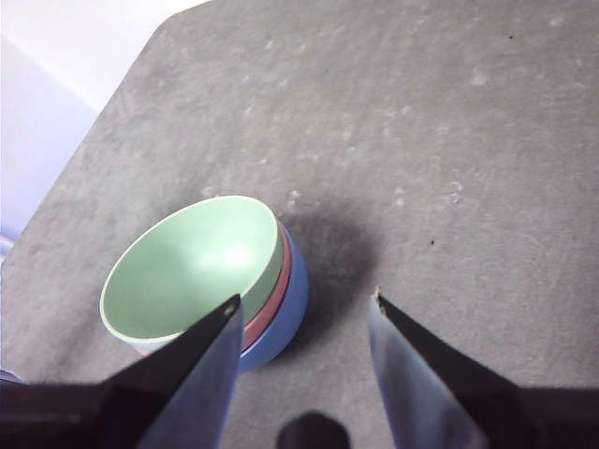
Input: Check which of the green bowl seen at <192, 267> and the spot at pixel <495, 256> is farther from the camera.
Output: The green bowl seen at <192, 267>.
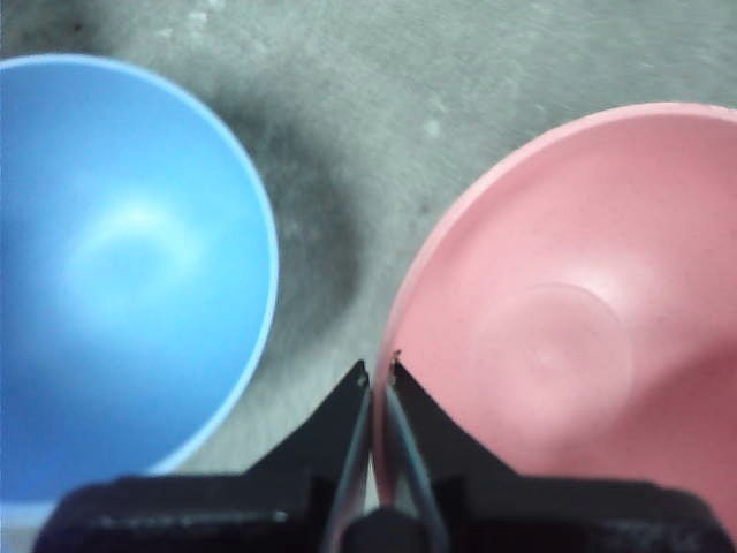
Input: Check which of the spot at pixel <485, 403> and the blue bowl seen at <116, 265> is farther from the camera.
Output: The blue bowl seen at <116, 265>.
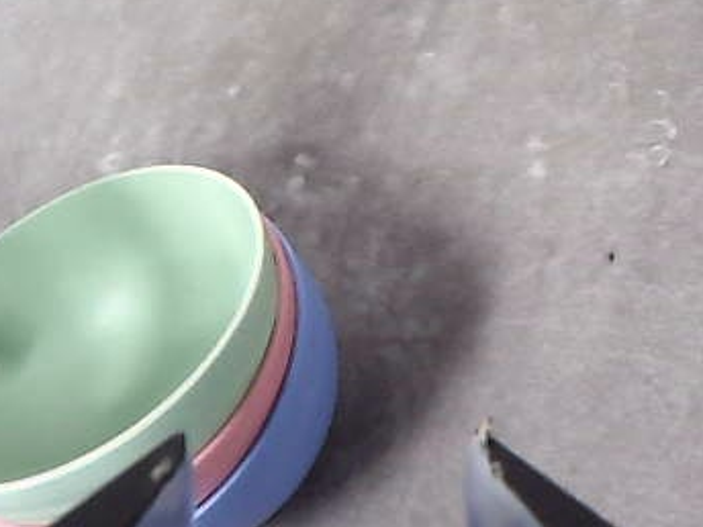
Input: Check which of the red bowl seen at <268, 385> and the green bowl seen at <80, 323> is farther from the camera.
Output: The green bowl.
